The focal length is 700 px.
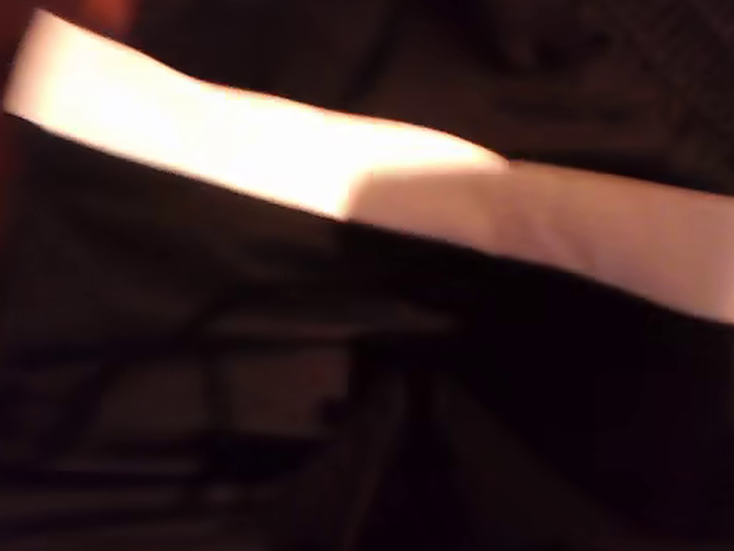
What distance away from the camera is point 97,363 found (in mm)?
237

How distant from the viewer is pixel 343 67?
0.753 feet

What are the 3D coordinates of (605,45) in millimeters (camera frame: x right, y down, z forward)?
(70, -68, 201)

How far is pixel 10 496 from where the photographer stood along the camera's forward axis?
232 mm

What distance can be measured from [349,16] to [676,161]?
115mm

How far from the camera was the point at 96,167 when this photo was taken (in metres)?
0.234

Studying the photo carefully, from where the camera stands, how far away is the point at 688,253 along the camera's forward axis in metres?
0.168

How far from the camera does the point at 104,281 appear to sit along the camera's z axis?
0.775ft

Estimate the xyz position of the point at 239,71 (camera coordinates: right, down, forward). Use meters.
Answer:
(-0.043, -0.070, 0.241)

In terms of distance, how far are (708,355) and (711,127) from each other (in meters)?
0.063

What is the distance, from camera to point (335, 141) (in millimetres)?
213

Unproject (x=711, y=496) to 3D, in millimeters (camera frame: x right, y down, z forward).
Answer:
(85, 54, 172)

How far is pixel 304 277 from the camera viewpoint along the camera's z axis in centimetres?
22.1

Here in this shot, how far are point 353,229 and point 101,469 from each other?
0.112 meters

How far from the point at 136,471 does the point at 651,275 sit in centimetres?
16.6

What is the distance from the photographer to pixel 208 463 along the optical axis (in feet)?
0.732

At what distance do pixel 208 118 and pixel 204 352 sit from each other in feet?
0.242

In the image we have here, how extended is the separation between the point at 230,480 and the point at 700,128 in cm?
17.2
